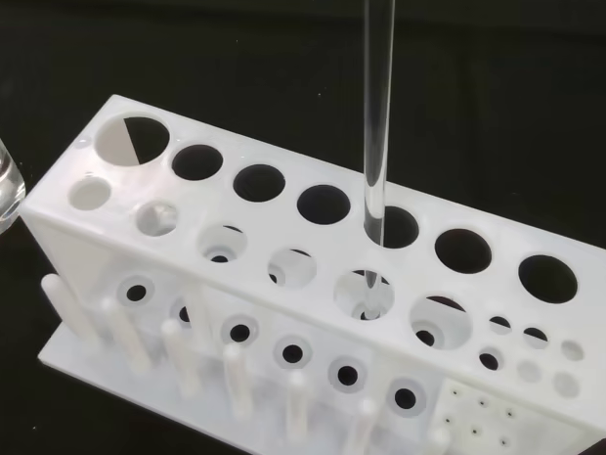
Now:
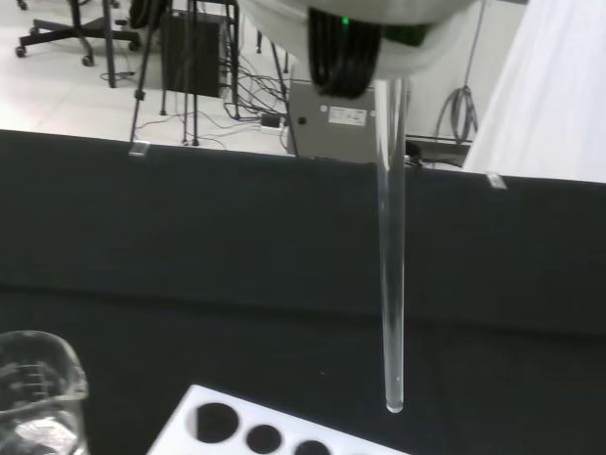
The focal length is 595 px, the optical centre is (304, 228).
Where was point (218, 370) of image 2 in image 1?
[191, 91]
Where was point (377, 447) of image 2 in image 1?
[350, 174]
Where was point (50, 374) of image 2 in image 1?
out of view
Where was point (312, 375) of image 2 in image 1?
[307, 98]
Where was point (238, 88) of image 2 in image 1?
out of view
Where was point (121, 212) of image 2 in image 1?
out of view
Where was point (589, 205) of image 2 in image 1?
out of view
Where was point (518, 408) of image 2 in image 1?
[569, 138]
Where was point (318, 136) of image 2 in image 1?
out of view
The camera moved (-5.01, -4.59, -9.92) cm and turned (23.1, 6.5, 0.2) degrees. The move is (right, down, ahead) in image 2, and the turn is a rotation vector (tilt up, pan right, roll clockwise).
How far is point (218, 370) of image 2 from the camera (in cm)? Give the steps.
In image 1: (191, 91)
Lens distortion: small
Without the rotation = (191, 91) rotated by (-23.1, -6.5, -0.2) degrees = (120, 335)
Parallax in x = 120 - 218 = -98 px
Pixels from centre = 120 - 304 = -184 px
Depth = (focal length × move right - pixels from centre × move ahead) / parallax = (595 × (-5.01) - (-184) × (-9.92)) / (-98) = (-2980.95 - 1825.28) / (-98) = -4806.23 / (-98) = 49.0 cm
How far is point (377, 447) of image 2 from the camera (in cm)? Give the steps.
In image 1: (350, 174)
Lens distortion: small
Without the rotation = (350, 174) rotated by (-23.1, -6.5, -0.2) degrees = (282, 420)
Parallax in x = 282 - 377 = -95 px
Pixels from centre = 282 - 304 = -22 px
Depth = (focal length × move right - pixels from centre × move ahead) / parallax = (595 × (-5.01) - (-22) × (-9.92)) / (-95) = (-2980.95 - 218.24) / (-95) = -3199.19 / (-95) = 33.7 cm
